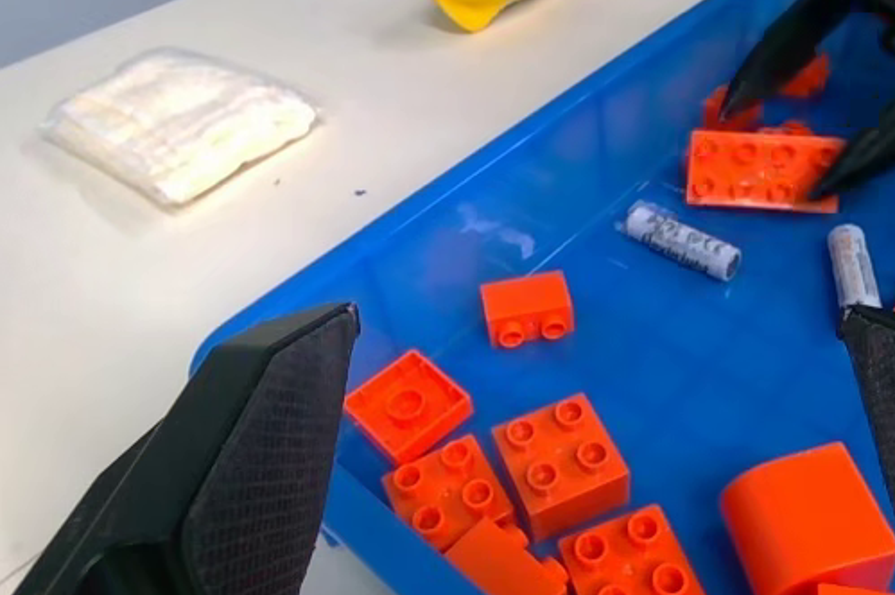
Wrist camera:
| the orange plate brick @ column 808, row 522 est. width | 34mm |
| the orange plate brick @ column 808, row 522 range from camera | 167mm |
